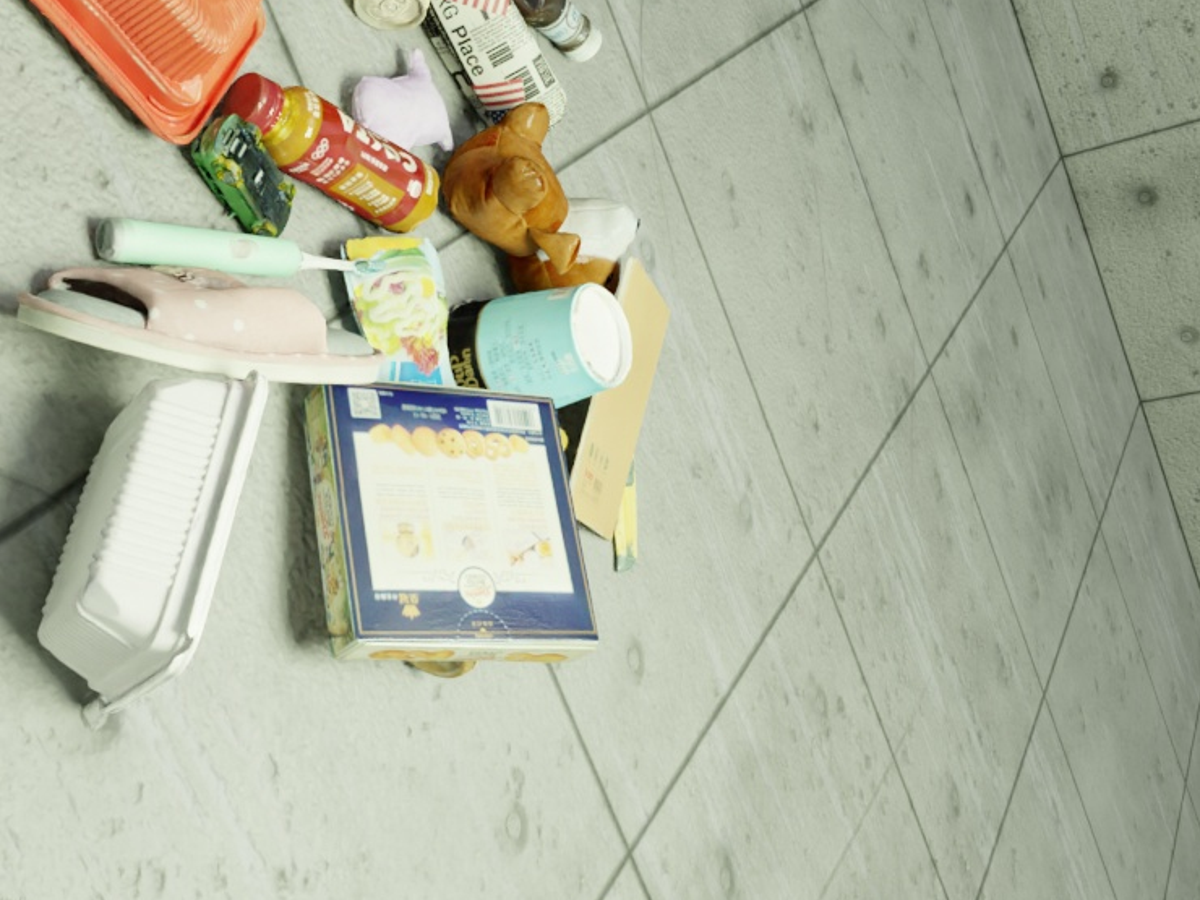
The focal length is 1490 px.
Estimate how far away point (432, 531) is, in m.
0.96
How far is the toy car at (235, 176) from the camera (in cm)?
96.4
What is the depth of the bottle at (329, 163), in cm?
102.4
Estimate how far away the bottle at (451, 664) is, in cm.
106.3
